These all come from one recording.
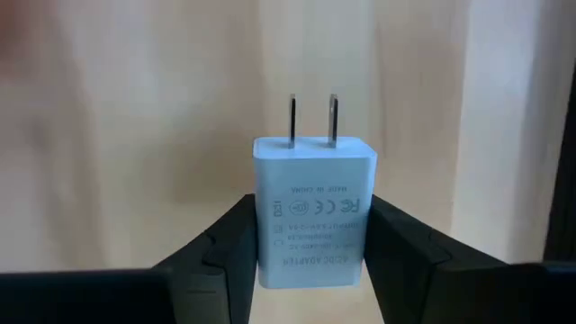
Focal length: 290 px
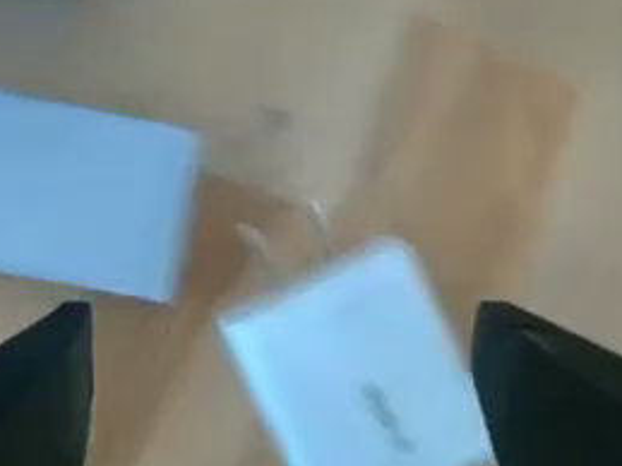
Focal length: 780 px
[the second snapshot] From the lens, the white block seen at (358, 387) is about 14.9 centimeters away.
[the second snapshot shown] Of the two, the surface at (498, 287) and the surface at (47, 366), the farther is the surface at (498, 287).
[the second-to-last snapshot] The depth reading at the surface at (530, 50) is 14.0 centimeters.
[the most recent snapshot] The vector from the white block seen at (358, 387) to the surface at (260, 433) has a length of 3.3 centimeters.
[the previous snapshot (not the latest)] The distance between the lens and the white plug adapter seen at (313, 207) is 9.0 centimeters.
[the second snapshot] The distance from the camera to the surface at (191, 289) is 16.7 centimeters.
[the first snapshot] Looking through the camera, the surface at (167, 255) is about 14.2 centimeters away.
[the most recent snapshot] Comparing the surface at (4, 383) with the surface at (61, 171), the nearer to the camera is the surface at (4, 383).
